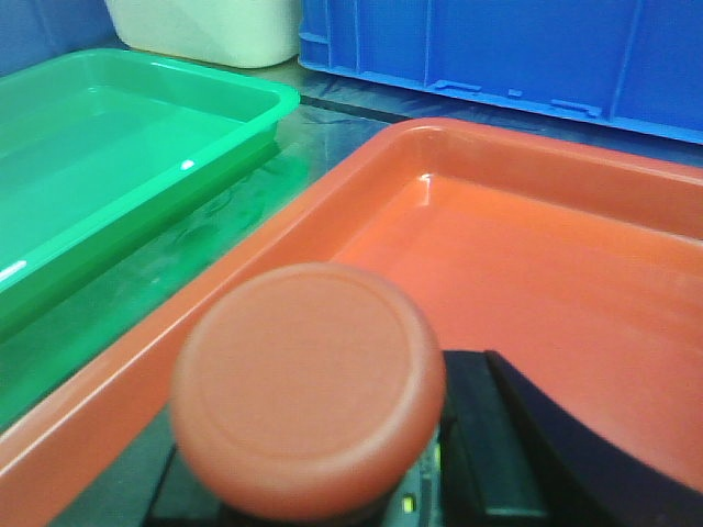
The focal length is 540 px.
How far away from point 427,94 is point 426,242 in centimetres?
19.5

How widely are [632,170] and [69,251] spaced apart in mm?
280

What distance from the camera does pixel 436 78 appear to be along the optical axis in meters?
0.426

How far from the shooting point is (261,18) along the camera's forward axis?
0.481 meters

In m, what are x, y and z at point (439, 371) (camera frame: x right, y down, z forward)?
(0.013, 0.018, 0.080)

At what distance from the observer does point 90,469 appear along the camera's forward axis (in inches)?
7.39

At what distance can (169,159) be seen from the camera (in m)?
0.379

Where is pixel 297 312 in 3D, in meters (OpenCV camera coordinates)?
(-0.008, 0.010, 0.082)

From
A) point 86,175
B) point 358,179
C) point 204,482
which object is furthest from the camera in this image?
point 86,175

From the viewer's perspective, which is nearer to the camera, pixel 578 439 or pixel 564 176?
pixel 578 439

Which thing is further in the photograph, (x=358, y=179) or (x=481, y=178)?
(x=481, y=178)

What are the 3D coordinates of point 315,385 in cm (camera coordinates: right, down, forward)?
(-0.5, 1.9, 7.3)

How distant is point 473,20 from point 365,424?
0.376 meters

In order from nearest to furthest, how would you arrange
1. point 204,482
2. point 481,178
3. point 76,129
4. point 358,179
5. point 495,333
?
point 204,482
point 495,333
point 358,179
point 481,178
point 76,129

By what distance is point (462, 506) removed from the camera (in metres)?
0.078

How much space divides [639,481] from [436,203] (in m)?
0.254

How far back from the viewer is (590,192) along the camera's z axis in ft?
0.961

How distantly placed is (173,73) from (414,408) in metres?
0.429

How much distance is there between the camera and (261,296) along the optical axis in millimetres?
84

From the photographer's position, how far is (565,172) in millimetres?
297

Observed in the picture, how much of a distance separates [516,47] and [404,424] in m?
0.366

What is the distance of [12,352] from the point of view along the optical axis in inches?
9.76

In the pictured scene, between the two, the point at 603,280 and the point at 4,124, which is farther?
the point at 4,124
